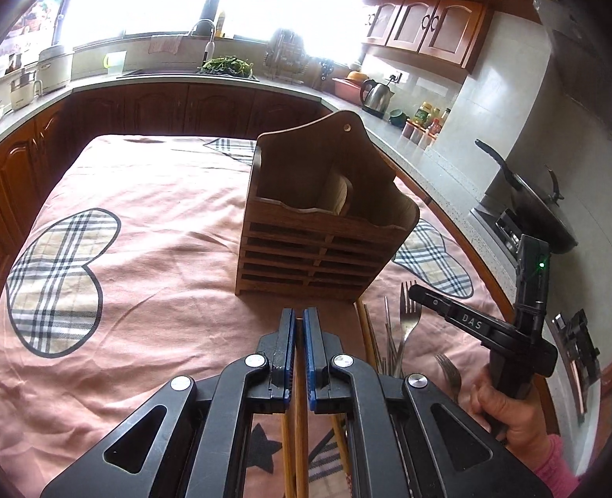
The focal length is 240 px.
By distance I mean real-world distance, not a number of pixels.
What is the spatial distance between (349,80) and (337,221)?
1.747 m

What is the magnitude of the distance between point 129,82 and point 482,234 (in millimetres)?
1529

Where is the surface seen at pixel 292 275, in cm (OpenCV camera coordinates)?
(-1.3, 2.5, 22.7)

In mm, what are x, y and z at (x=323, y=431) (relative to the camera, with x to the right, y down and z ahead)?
(17, 155, 163)

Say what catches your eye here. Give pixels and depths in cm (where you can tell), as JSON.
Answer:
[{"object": "kettle", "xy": [377, 94], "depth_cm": 121.7}, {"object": "wok", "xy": [539, 207]}, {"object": "pink tablecloth", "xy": [160, 239], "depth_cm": 24.4}, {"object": "wooden utensil holder", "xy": [320, 235], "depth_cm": 19.5}]

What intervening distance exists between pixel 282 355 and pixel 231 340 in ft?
0.459

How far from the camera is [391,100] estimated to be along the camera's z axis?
4.450ft

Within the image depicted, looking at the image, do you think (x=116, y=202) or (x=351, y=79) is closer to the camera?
(x=116, y=202)

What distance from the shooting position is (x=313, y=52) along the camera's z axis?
1.233 metres

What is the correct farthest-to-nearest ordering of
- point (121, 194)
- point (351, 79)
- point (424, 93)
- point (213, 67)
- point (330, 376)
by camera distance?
point (351, 79) > point (424, 93) > point (213, 67) > point (121, 194) > point (330, 376)

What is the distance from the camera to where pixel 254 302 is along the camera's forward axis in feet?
0.776

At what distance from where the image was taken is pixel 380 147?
0.766 meters

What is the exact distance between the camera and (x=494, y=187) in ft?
2.183

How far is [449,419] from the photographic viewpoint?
1.79 inches

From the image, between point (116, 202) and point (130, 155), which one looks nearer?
point (116, 202)

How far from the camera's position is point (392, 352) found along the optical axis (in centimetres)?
24.2

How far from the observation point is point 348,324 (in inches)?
10.02

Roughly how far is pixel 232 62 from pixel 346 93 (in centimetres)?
78.4
